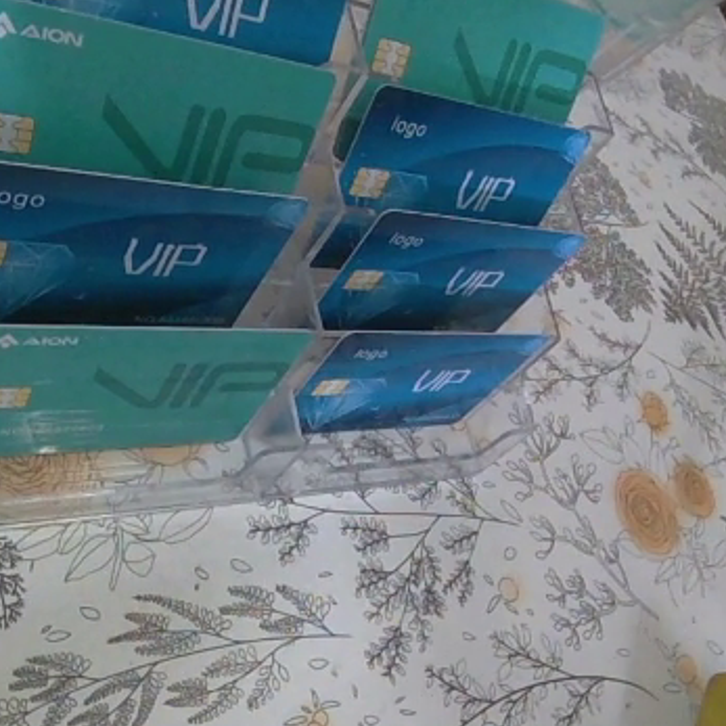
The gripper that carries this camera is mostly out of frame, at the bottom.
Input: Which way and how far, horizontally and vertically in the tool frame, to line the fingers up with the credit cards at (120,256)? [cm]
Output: 3.8 left, 2.3 up
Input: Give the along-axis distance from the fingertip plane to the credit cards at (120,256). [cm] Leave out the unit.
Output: 12.2
